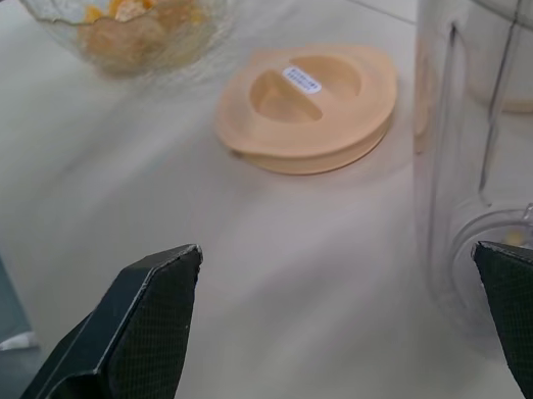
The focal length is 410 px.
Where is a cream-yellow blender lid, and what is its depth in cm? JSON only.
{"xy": [306, 109], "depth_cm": 28.9}
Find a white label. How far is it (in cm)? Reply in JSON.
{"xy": [292, 73], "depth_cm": 29.5}
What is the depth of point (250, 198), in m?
0.262
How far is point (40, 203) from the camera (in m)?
0.295
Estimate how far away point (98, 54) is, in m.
0.350
